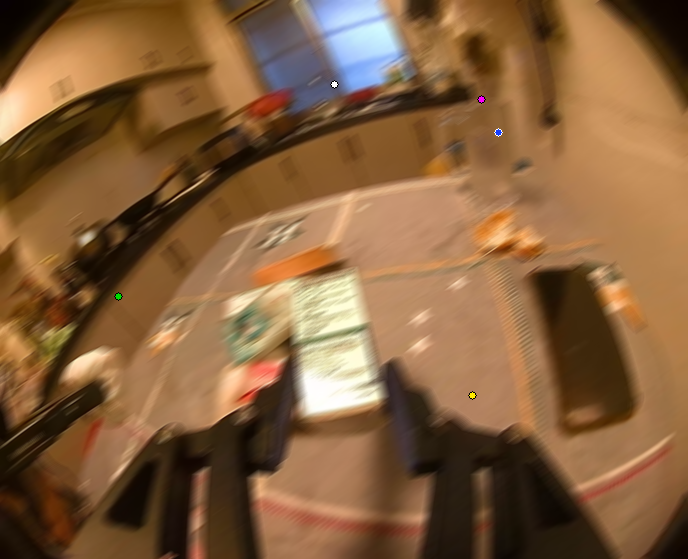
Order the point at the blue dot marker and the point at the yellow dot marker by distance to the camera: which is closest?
The point at the yellow dot marker.
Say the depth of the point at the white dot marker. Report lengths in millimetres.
1462mm.
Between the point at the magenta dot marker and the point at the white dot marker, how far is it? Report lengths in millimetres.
1146mm.
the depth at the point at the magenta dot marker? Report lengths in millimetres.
805mm.
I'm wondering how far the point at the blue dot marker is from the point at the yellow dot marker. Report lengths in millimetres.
312mm.
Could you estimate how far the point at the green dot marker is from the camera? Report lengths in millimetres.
769mm.
